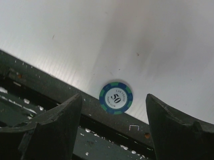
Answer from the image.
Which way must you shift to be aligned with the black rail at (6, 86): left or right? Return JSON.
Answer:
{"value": "left"}
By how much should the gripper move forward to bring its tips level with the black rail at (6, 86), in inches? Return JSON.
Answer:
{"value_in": 0.8}
